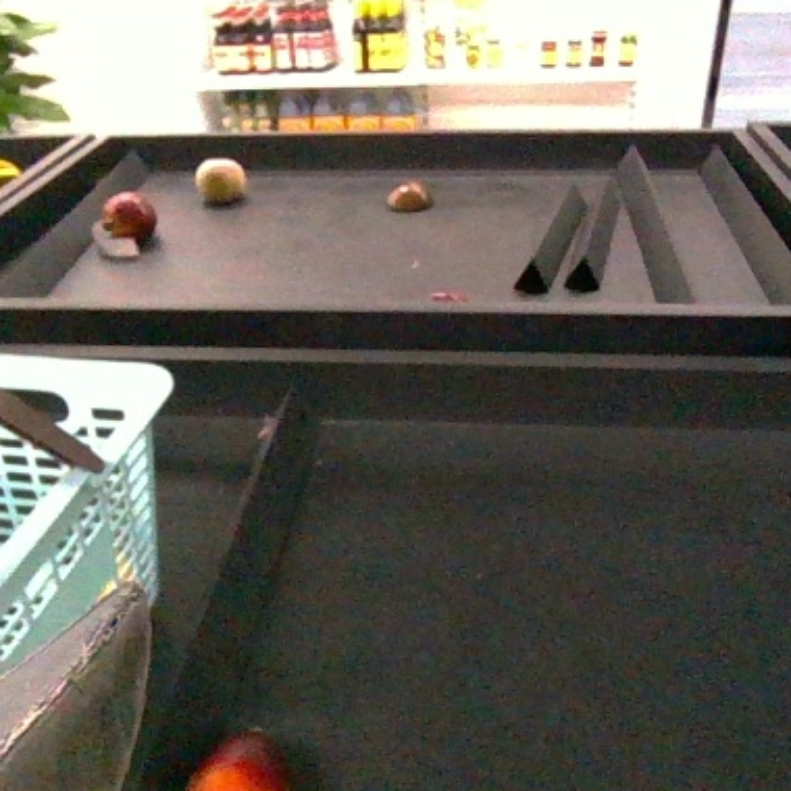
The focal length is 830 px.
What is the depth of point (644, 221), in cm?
126.3
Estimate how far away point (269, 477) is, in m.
0.722
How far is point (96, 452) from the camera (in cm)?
49.5
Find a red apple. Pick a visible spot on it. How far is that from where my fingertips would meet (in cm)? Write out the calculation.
Where the fingertips would meet: pixel (485, 619), depth ≈ 10.0 cm
Red apple: pixel (125, 215), depth ≈ 126.2 cm
Forward = object depth - fingertip depth = 126.2 - 10.0 = 116.2 cm
Right of the fingertips ≈ -45.8 cm
Down from the fingertips ≈ -35.5 cm
Straight-line distance = √(forward² + right² + down²) = √(116.2² + (-45.8)² + (-35.5)²) = 129.8 cm
